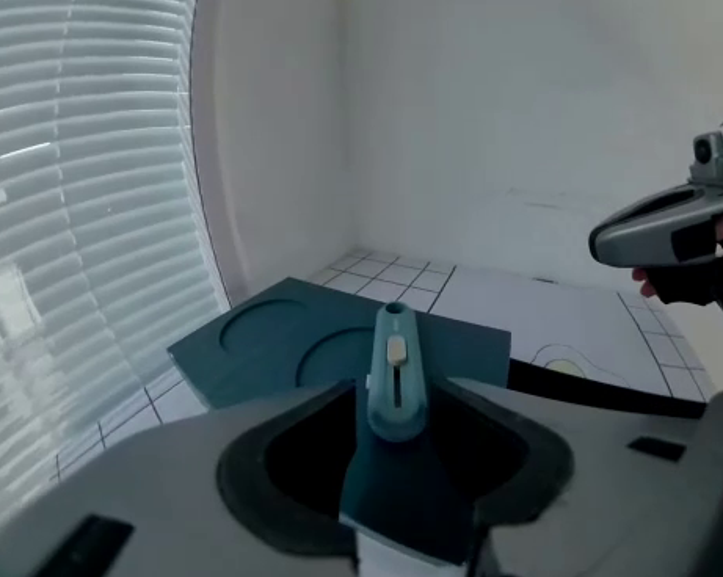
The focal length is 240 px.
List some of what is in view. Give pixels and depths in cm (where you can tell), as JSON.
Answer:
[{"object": "knife", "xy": [397, 372]}, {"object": "box", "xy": [276, 339], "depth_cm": 17.5}]

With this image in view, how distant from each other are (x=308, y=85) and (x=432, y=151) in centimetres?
23.7

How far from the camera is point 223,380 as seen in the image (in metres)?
0.142

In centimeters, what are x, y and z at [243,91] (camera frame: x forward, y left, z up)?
(23.4, 16.0, 24.9)

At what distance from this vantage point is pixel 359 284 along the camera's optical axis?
37.6 cm

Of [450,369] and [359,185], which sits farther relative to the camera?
[359,185]

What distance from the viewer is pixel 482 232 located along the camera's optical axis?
14.34 inches

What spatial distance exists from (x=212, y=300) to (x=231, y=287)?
0.112 ft

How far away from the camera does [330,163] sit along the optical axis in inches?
15.58

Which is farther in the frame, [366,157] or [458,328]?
[366,157]

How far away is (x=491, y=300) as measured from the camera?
30.4 cm

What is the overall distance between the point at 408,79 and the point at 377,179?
192 millimetres

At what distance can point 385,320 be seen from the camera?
0.152 meters

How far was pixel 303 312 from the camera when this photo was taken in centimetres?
20.3

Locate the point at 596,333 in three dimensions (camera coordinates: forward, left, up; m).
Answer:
(0.210, -0.286, -0.063)

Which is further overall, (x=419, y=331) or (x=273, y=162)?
(x=273, y=162)

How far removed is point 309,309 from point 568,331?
0.975 ft

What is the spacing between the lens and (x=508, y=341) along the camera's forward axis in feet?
0.475
